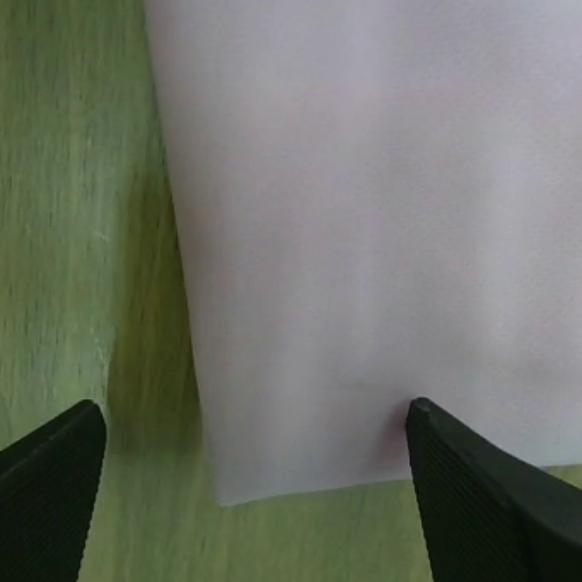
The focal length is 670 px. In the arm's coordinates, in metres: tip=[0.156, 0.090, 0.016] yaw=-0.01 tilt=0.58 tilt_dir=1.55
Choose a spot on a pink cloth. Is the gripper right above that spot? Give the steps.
Pink cloth: pixel (495, 156)
Going straight down, the gripper lands at: (251, 397)
Gap right in the image ≈ 0.052 m
Gap up in the image ≈ 0.055 m
Image right, in the arm's axes = (cos(yaw), sin(yaw)) = (cos(-0.01), sin(-0.01)) = (1.000, -0.010)
Image up, in the arm's axes = (-sin(yaw), cos(yaw)) = (0.010, 1.000)
Move = gap right × image right + gap up × image up = 0.052 × (1.000, -0.010) + 0.055 × (0.010, 1.000) = (0.053, 0.054) m
Target = tip + move = (0.156, 0.090) + (0.053, 0.054) = (0.209, 0.144) m
Length of the move = √(0.053² + 0.054²) = 0.076 m
Lined up (within 0.02 m)? 0.076 ≥ 0.02, so no
